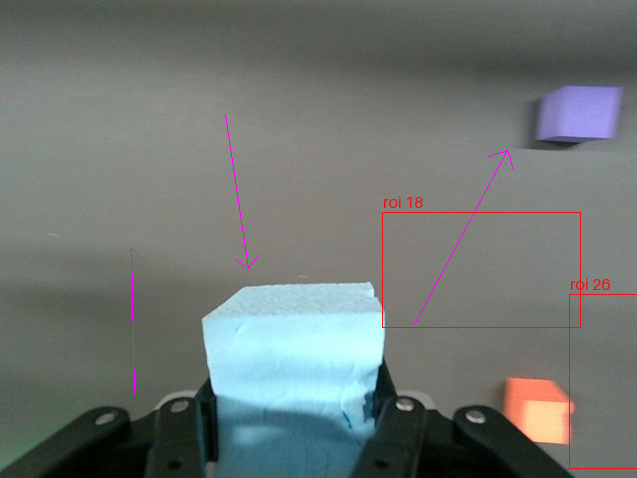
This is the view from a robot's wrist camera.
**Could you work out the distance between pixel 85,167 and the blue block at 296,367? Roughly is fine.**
639mm.

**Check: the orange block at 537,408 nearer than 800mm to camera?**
Yes.

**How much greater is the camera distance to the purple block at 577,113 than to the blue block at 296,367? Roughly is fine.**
350mm.

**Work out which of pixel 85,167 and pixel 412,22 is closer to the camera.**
Pixel 412,22.

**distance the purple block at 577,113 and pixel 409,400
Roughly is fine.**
499mm.

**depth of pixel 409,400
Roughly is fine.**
116mm.

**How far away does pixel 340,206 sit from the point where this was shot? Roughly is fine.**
578mm.

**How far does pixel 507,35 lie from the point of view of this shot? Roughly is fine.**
516mm.

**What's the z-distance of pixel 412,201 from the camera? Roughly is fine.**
565mm.

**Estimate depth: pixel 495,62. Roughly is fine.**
523mm.

